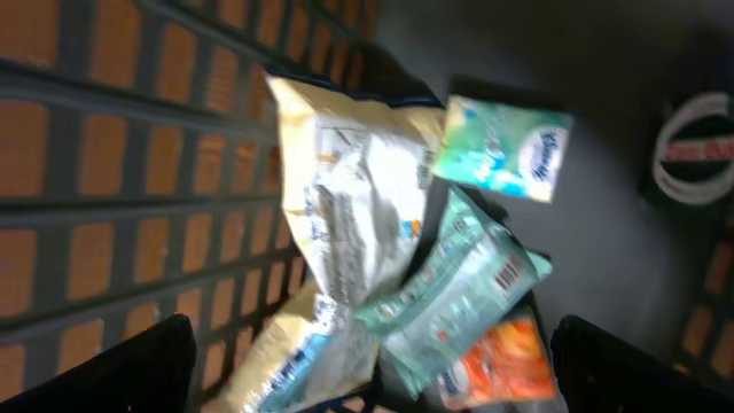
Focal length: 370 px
> Along the direction of approach, how far does the orange packet lie ahead of the tips?
A. 0.469m B. 0.163m C. 0.096m D. 0.276m
C
> to point at the orange packet how must the gripper move in left right and up down
A. right 0.089m and up 0.112m B. left 0.089m and down 0.112m C. left 0.089m and up 0.112m D. right 0.089m and down 0.112m
D
> If I wanted my jaws lined up with the small green pack, how far would I slide sideways?
A. right 0.083m B. left 0.083m
A
> Vertically, in the gripper's view, how far is the small green pack from the jaws' center line?
up 0.004m
> sideways move needed to align with the pale crinkled bag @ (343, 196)?
left 0.012m
> Side offset from my fingertips to the teal pouch?
A. left 0.057m B. right 0.057m
B
> Along the gripper's pointing direction, how far is the fingertip plane from the small green pack?
A. 0.073m B. 0.613m C. 0.149m D. 0.302m
C
